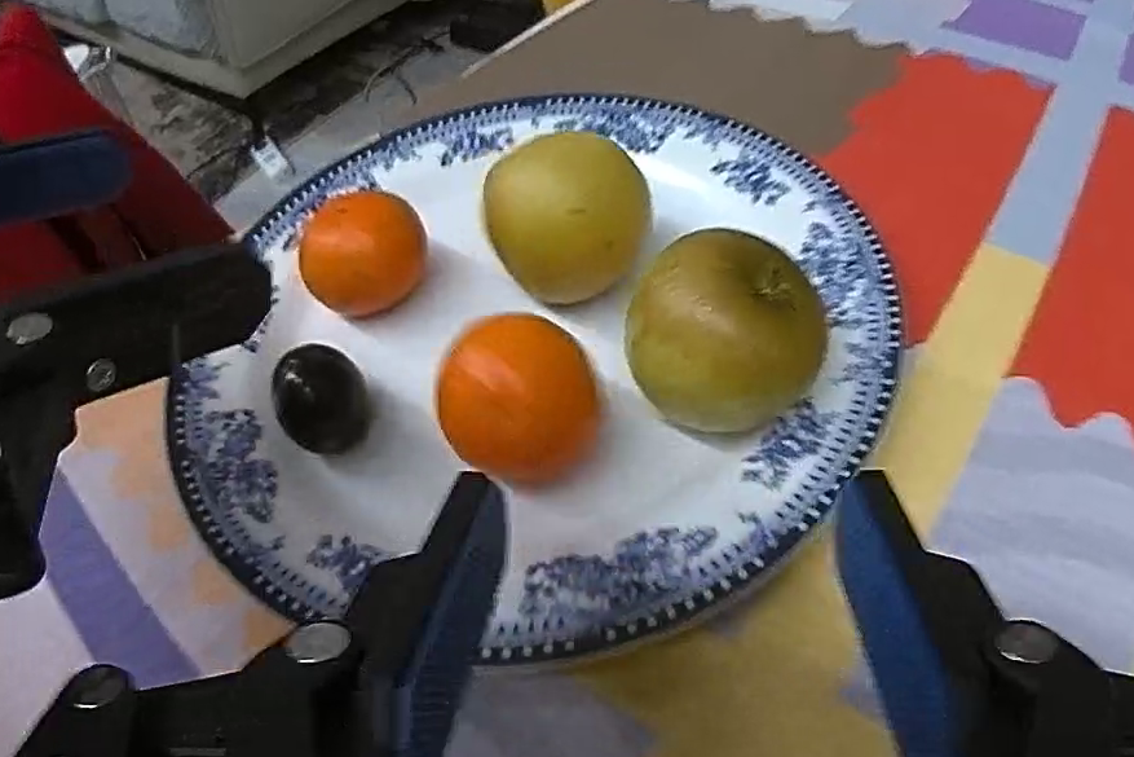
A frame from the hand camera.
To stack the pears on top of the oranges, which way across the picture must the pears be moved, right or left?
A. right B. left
B
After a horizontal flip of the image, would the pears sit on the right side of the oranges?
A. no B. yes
A
